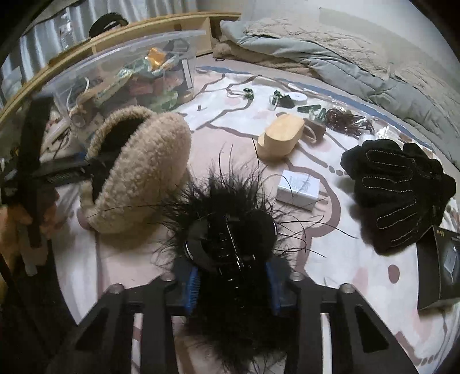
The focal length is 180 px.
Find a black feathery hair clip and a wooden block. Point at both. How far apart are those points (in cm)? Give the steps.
Black feathery hair clip: at (230, 244), depth ≈ 10.4 cm
Wooden block: at (281, 138), depth ≈ 20.7 cm
Offset in the image plane ≈ 12.0 cm
Depth offset = 20.7 - 10.4 = 10.3 cm
Distance = √(offset in the image plane² + depth offset²) = √(12.0² + 10.3²) = 15.8 cm
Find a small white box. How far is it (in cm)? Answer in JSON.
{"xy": [299, 187], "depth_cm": 18.3}
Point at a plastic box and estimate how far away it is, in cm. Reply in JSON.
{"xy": [120, 78], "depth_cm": 22.2}
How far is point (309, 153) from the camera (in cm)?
24.0
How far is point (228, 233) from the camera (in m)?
0.11
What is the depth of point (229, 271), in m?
0.10
